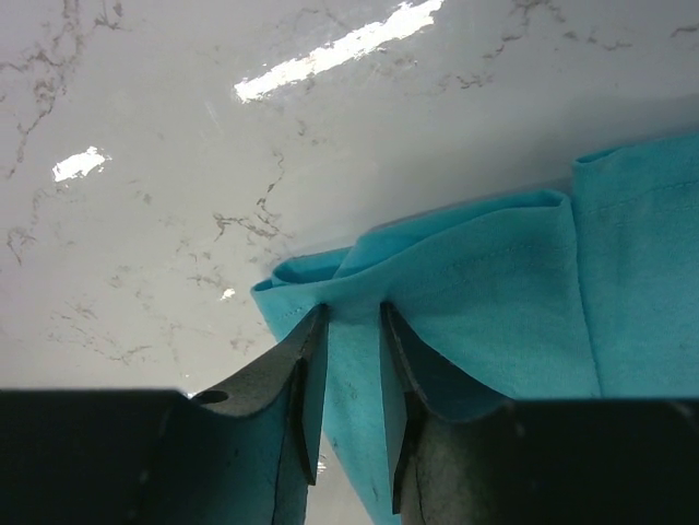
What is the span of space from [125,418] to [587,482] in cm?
3.4

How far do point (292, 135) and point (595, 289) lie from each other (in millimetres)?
103

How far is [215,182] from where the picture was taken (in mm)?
146

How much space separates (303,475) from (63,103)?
146mm

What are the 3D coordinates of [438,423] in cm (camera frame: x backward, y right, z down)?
(-5.4, 1.1, 2.0)

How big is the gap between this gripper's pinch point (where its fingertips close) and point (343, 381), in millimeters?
31

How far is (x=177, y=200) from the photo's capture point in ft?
0.504

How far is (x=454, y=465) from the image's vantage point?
0.166 feet

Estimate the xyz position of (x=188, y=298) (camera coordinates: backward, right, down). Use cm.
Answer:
(-17.4, -6.8, 1.4)

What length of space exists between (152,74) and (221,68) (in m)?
0.025

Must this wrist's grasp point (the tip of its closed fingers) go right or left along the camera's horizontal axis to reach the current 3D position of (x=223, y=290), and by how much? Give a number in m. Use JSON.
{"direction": "left", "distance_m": 0.050}

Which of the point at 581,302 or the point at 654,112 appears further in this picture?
the point at 581,302

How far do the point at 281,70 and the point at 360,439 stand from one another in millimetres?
142

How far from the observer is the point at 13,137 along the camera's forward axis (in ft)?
0.523

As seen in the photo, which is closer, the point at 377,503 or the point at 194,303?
the point at 194,303

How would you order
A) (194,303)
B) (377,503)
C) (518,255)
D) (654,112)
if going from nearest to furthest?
(654,112) < (518,255) < (194,303) < (377,503)

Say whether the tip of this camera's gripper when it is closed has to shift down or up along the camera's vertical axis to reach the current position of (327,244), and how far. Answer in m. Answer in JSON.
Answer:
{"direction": "up", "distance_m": 0.025}

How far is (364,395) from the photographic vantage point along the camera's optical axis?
0.167 m

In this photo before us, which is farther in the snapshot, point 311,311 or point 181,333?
point 181,333

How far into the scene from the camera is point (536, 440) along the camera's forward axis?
33mm

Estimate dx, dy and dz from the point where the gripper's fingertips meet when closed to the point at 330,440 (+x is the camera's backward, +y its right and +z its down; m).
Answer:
(-0.033, -0.009, 0.056)

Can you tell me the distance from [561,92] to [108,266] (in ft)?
0.579

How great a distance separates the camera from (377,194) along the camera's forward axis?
0.438 ft

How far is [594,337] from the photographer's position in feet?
0.440

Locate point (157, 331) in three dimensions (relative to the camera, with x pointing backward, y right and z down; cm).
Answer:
(-18.8, -8.7, 3.0)

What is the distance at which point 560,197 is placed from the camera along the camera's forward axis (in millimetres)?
116

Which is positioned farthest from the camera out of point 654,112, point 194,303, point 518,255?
point 194,303
